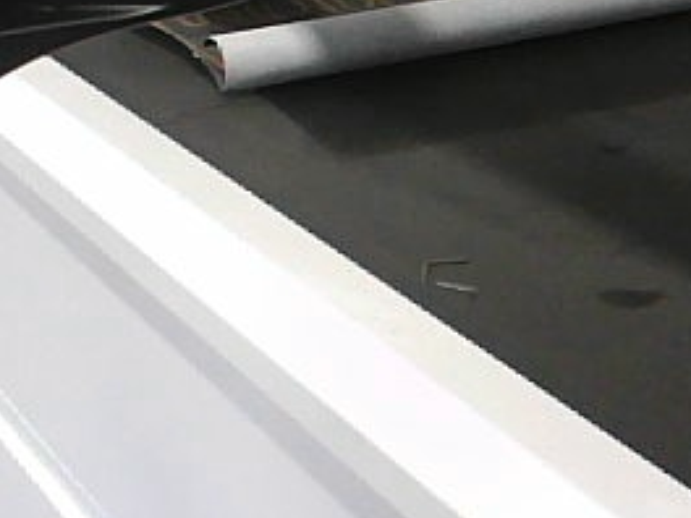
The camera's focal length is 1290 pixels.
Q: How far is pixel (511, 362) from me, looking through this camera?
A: approx. 50.3 centimetres
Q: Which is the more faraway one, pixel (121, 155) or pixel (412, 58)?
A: pixel (412, 58)
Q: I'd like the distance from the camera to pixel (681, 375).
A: approx. 49.3 centimetres
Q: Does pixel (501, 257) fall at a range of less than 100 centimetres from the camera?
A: yes
